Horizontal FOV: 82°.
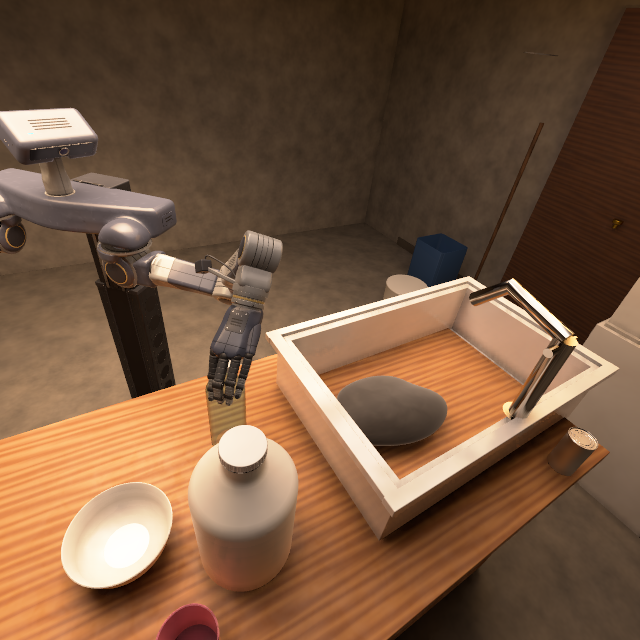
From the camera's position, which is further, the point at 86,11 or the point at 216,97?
the point at 216,97

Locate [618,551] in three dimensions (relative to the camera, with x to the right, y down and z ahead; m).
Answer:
(1.415, 1.097, 1.737)

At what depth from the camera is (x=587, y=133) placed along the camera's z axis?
228.9cm

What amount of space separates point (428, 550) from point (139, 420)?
2.561ft

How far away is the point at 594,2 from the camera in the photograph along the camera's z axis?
2.286m

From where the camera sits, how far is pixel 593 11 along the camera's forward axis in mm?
2300

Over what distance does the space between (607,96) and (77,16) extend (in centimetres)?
337.3

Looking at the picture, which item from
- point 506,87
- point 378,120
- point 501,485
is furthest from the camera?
point 378,120

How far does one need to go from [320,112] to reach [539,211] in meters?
2.251

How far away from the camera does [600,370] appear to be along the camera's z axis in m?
1.041

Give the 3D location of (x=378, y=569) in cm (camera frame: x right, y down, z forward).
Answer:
(12.1, 51.7, 75.9)

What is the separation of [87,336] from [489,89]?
360.7 centimetres

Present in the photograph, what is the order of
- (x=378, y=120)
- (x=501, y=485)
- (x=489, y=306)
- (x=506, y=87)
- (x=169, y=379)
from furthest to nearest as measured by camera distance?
(x=378, y=120) → (x=506, y=87) → (x=169, y=379) → (x=489, y=306) → (x=501, y=485)

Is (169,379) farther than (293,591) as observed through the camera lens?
Yes

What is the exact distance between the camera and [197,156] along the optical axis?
326.9cm

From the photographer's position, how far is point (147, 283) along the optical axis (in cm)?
95.1

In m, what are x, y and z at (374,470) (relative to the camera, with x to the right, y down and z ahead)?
(0.107, 0.296, 0.721)

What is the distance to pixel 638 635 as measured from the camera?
4.853 feet

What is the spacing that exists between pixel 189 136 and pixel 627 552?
397.7 centimetres

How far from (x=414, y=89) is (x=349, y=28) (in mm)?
808

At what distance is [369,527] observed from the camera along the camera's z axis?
32.44 inches

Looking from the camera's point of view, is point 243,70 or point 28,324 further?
point 243,70

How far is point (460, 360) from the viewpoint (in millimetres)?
1319
